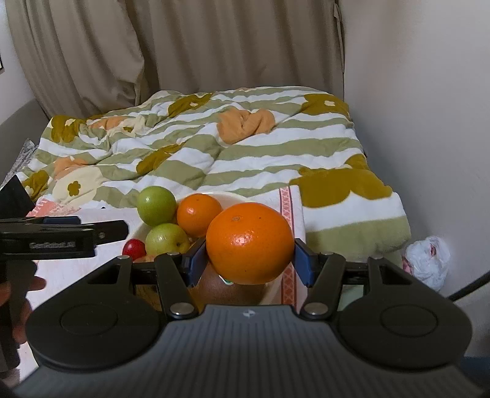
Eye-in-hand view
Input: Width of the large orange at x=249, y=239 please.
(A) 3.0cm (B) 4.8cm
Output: B
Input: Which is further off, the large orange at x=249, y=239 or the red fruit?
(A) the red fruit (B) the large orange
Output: A
